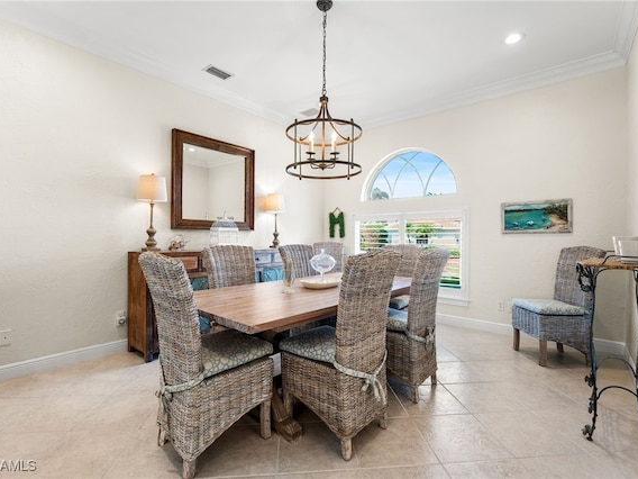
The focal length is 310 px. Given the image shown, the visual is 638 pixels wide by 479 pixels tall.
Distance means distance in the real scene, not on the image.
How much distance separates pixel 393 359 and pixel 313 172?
12.3 feet

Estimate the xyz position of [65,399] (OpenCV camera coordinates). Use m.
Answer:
(-1.75, 1.11, 2.17)

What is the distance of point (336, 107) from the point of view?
14.1 ft

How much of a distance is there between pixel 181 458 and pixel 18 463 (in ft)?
2.60

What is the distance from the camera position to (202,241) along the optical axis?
3757 mm

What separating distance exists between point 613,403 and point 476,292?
180 centimetres

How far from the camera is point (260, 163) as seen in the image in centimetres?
442

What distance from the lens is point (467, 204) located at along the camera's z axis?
13.0ft

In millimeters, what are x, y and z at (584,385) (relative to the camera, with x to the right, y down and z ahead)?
(2017, 1104, 2395)

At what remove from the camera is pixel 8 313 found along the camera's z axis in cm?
249

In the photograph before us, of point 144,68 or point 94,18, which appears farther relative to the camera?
point 144,68

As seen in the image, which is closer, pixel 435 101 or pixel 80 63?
pixel 80 63

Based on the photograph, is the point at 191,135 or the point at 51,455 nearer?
the point at 51,455

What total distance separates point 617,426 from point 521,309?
1.24 metres

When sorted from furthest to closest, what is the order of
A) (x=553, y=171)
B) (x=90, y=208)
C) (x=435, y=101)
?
(x=435, y=101)
(x=553, y=171)
(x=90, y=208)

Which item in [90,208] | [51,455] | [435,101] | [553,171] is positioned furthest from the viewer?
[435,101]

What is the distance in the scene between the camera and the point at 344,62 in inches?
126

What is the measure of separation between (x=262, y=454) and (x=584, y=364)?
2.87m

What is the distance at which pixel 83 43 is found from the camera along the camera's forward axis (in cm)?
280

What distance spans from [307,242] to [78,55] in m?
3.51

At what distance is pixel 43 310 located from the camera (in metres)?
2.65

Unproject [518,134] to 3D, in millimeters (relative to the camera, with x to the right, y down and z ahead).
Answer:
(2273, -1198, 3593)

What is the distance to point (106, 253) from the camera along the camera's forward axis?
9.75 feet
